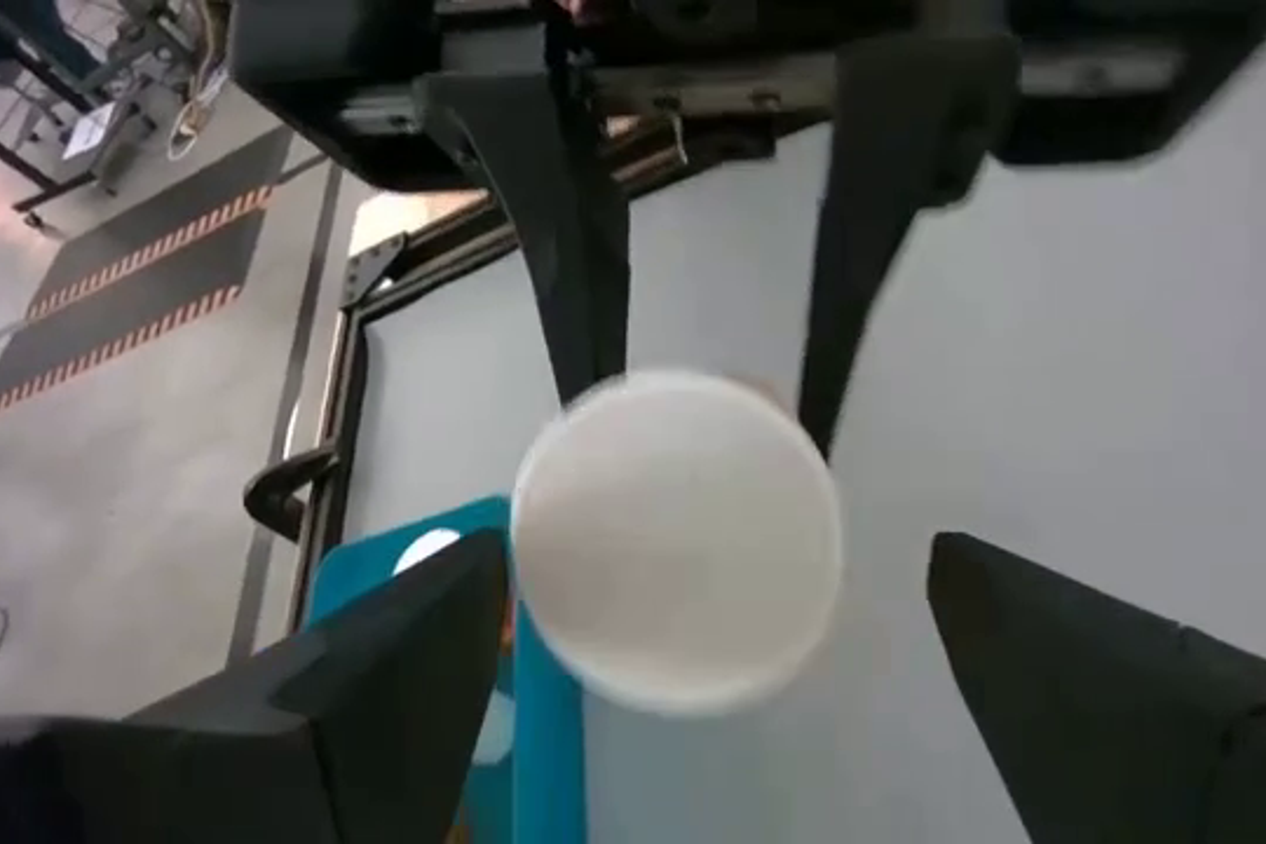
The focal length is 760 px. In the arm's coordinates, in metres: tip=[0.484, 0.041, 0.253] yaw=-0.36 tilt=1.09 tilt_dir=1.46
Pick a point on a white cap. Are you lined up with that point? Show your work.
White cap: pixel (683, 540)
Going straight down, the gripper lands at: (723, 561)
Error right in the image ≈ 0.000 m
Error up in the image ≈ -0.004 m
Image right, in the arm's axes = (cos(yaw), sin(yaw)) = (cos(-0.36), sin(-0.36)) = (0.936, -0.352)
Image up, in the arm's axes = (-sin(yaw), cos(yaw)) = (0.352, 0.936)
Move = error right × image right + error up × image up = 0.000 × (0.936, -0.352) + (-0.004) × (0.352, 0.936) = (-0.001, -0.004) m
Goal = tip + move = (0.484, 0.041) + (-0.001, -0.004) = (0.483, 0.037) m
Length of the move = √((-0.001)² + (-0.004)²) = 0.004 m
Lined up (within 0.02 m)? 0.004 < 0.02, so yes
